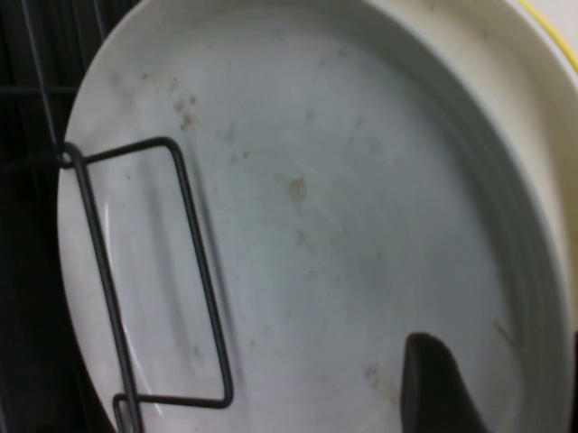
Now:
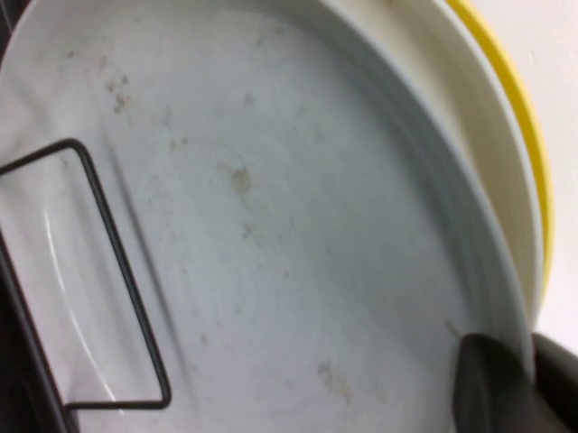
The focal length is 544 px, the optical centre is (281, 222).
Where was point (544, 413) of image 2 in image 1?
on the gripper
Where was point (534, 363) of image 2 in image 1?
on the gripper
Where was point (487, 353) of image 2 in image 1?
on the gripper
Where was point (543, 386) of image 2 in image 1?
on the gripper
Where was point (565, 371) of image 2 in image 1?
on the gripper
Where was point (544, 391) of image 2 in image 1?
on the gripper
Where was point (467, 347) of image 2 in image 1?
on the gripper
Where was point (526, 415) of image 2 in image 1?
on the gripper
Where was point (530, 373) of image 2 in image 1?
on the gripper
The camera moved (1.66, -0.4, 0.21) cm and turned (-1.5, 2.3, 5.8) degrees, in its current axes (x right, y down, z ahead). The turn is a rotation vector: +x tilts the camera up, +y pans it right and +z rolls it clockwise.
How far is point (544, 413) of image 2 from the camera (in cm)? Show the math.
In image 1: it moves with the camera, so can't triangulate
Depth ≈ 8.3 cm
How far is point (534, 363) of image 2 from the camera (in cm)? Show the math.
In image 1: it moves with the camera, so can't triangulate
Depth ≈ 10.2 cm
